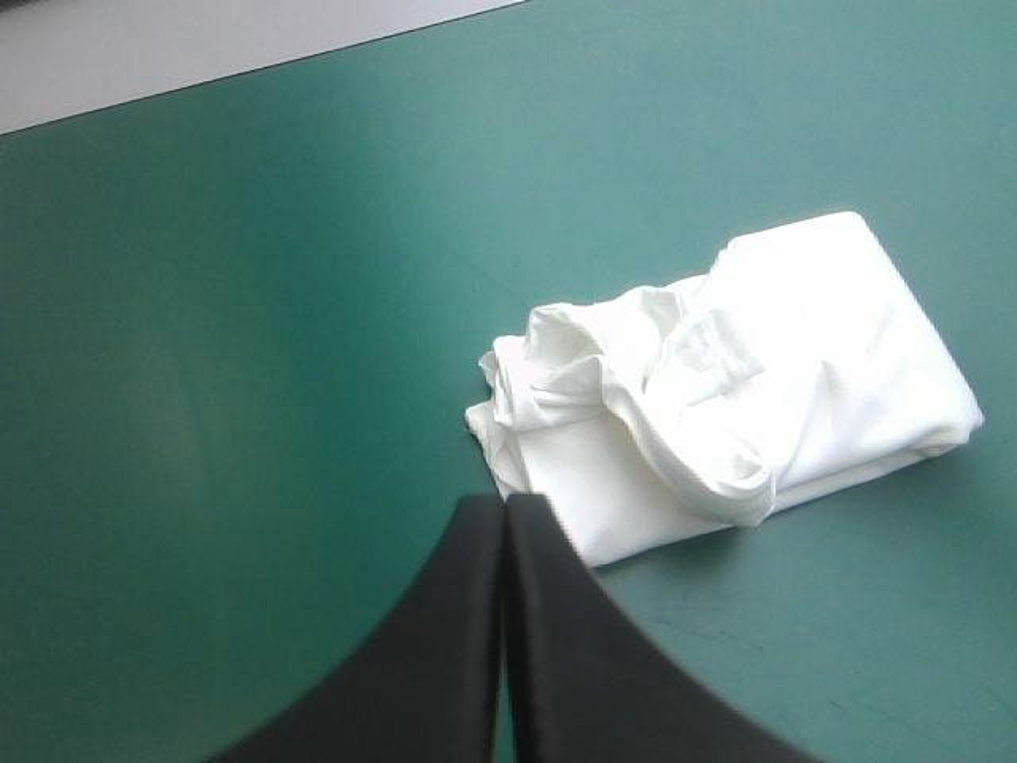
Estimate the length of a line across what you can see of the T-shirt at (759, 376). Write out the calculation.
True span ≈ 27.0 cm
Edge pixels: (489, 472), (927, 317)
Span in pixels = √((927 − 489)² + (472 − 317)²) = 465 px
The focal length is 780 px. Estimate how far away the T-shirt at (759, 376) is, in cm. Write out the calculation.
Depth = focal length × true span ÷ span in pixels = 780 × 27.0 ÷ 465 = 45.3 cm
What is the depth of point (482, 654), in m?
0.08
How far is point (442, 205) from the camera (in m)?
0.56
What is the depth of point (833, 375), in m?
0.45
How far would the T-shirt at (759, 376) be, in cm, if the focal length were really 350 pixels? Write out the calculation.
Depth = focal length × true span ÷ span in pixels = 350 × 27.0 ÷ 465 = 20.3 cm
